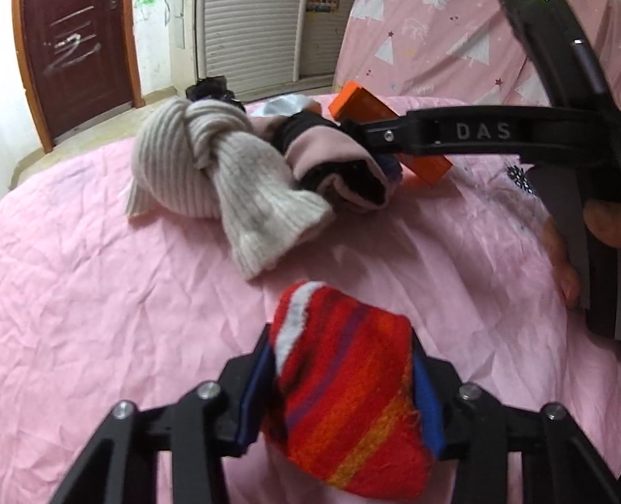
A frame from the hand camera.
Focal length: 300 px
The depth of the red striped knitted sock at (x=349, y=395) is 86mm.
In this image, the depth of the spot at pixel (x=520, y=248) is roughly 173mm.
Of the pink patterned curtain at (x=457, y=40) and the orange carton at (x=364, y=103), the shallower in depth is the orange carton.
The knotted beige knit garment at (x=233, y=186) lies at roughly 133mm from the camera.
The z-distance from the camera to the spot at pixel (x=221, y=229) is 160mm.
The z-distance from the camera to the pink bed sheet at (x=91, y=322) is 118mm.
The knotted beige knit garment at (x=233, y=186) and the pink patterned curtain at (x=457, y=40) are 1423mm apart.
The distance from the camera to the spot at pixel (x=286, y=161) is 140mm.
